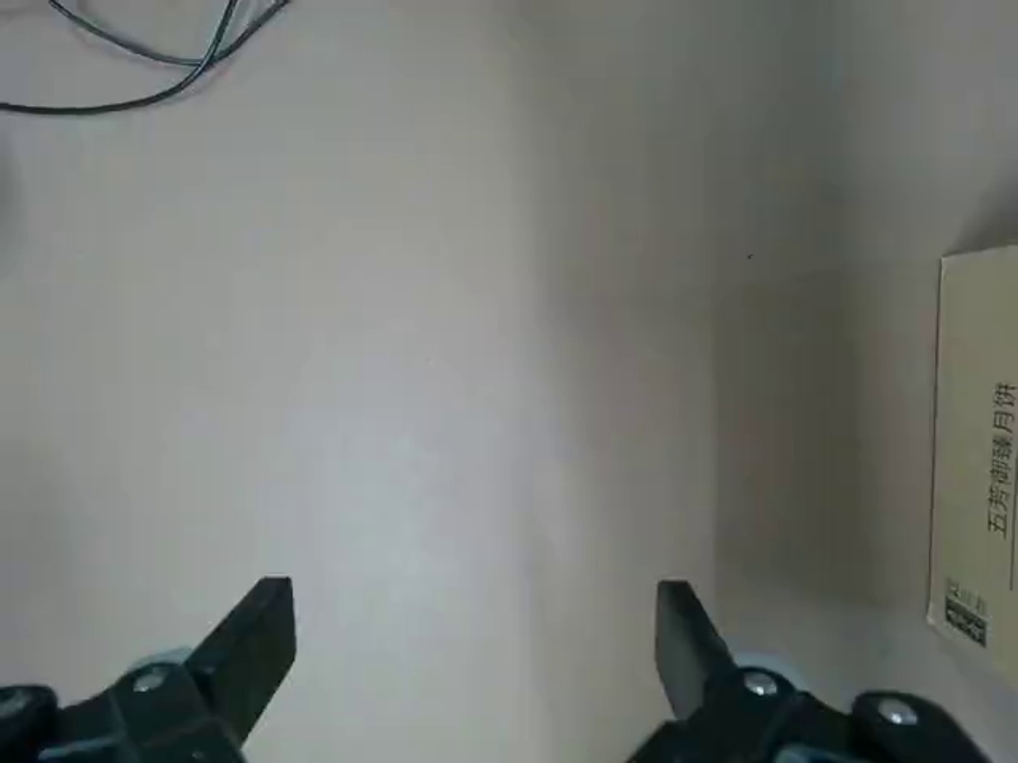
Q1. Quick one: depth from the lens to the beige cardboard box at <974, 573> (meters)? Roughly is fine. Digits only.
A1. 0.50

